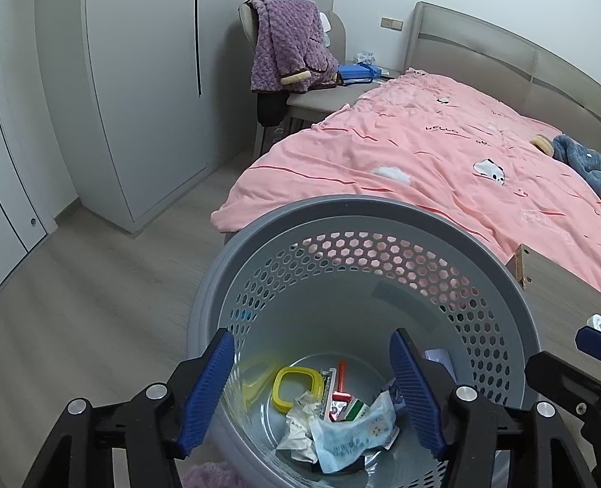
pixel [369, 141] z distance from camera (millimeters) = 597
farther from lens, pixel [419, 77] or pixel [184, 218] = pixel [419, 77]
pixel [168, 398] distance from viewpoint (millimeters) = 69
